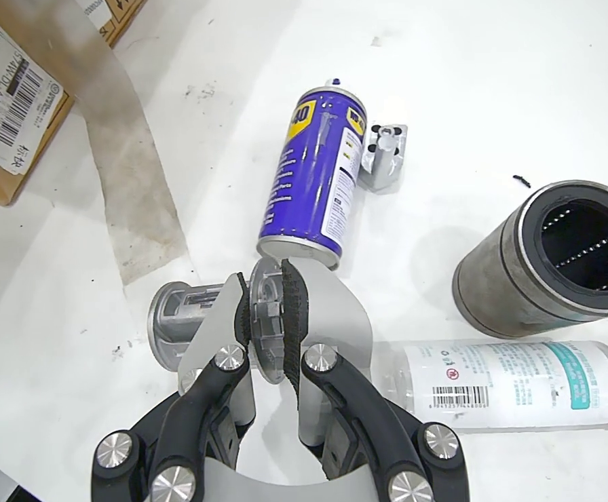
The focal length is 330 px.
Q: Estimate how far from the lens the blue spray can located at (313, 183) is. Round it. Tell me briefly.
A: About 0.16 m from the camera.
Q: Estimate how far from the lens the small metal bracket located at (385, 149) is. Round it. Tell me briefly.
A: About 0.19 m from the camera.
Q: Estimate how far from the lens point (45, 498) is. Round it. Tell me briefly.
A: About 0.17 m from the camera.
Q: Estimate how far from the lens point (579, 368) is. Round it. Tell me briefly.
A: About 0.12 m from the camera.
